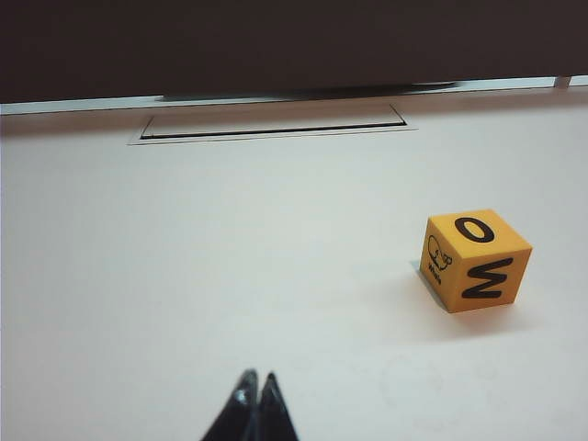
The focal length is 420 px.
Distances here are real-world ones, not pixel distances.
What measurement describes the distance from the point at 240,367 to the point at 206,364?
2.2 centimetres

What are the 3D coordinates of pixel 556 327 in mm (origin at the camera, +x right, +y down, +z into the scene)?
(173, 72, 284)

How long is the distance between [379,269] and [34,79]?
2.045ft

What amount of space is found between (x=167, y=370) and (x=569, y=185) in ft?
1.420

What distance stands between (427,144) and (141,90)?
0.452 m

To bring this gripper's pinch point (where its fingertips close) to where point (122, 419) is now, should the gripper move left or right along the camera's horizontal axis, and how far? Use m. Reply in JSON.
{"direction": "left", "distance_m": 0.092}

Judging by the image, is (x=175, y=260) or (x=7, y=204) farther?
(x=7, y=204)

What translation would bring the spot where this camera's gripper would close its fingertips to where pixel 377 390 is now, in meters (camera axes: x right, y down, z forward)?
(0.054, 0.062, 0.153)

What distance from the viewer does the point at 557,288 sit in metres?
0.316

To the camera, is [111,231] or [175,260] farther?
[111,231]

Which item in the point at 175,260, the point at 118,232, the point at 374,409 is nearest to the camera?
the point at 374,409

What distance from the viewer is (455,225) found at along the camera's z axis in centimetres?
29.9

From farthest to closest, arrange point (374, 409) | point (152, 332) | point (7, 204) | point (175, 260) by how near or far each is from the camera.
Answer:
point (7, 204) > point (175, 260) > point (152, 332) > point (374, 409)

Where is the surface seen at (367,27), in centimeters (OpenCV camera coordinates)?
(10.0, -29.8, 64.1)

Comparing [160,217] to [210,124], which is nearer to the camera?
[160,217]

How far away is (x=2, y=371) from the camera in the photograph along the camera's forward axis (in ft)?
0.872

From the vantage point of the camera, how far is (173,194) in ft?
1.488

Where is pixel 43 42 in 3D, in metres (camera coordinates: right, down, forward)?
(-0.382, -0.265, 0.617)

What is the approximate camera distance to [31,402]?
247 millimetres

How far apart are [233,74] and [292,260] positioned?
0.424 metres

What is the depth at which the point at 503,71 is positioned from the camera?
0.699 m

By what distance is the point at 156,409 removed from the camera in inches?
9.51

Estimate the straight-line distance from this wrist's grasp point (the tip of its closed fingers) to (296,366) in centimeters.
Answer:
17.7

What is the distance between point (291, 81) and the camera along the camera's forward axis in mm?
680

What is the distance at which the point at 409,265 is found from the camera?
0.343 metres

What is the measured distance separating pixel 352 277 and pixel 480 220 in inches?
4.09

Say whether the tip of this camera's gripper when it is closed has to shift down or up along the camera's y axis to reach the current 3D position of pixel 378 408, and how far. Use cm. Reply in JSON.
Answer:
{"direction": "down", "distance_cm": 6.8}
